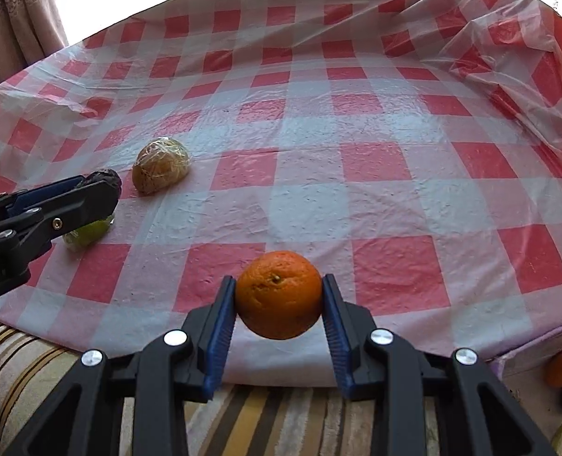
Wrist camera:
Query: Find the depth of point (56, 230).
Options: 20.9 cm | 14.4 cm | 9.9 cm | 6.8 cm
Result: 9.9 cm
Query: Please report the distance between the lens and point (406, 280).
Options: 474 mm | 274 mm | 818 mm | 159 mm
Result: 159 mm
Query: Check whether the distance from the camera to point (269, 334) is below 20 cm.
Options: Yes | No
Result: Yes
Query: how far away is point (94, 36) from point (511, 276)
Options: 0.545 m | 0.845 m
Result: 0.845 m
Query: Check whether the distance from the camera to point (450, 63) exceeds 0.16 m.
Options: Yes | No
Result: Yes
